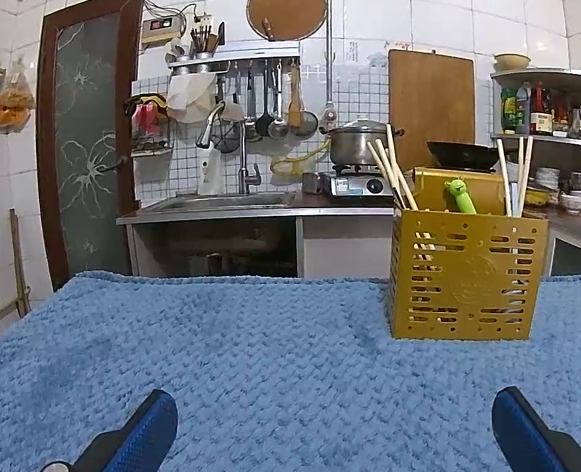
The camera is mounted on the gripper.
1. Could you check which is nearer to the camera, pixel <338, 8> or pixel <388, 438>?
pixel <388, 438>
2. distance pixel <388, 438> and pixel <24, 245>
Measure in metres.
2.32 m
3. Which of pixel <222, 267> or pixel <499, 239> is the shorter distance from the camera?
pixel <499, 239>
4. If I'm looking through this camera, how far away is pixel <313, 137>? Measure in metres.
1.72 m
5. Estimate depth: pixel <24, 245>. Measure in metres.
1.87 m
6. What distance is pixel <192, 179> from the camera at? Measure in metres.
1.78 m
